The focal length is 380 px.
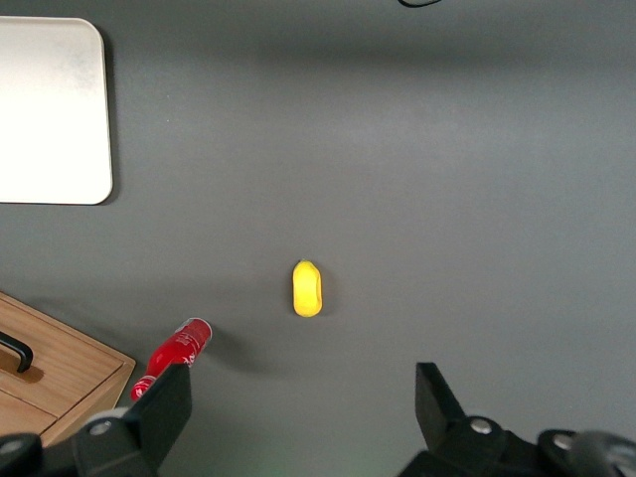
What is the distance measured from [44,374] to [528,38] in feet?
2.716

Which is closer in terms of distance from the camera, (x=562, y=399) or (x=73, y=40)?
(x=73, y=40)

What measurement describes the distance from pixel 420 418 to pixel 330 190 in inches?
18.90

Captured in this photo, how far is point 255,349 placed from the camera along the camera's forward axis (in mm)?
633

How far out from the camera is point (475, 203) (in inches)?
23.23

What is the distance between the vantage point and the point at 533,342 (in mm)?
627

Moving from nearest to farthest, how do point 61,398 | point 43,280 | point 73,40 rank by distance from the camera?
point 61,398
point 73,40
point 43,280

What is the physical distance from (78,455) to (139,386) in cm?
41.5

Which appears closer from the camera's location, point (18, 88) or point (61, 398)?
point (61, 398)

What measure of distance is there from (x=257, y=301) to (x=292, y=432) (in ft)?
0.799

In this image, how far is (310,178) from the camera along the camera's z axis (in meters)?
0.585

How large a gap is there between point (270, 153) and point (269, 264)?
17.3 cm

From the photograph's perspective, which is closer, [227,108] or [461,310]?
[227,108]

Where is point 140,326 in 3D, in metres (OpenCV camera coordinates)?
(-0.301, 0.145, 0.628)

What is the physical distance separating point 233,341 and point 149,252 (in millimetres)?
196

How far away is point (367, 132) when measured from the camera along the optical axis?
1.882 ft

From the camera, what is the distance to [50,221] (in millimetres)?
601

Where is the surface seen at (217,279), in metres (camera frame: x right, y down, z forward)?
(-0.169, 0.066, 0.614)

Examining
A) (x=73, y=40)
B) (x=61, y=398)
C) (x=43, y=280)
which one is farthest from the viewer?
(x=43, y=280)

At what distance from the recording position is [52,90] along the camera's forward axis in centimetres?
56.6

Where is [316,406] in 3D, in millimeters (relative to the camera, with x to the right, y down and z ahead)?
(-11, 287, 650)

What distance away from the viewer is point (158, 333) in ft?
2.068

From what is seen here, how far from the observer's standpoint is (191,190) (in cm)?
59.0
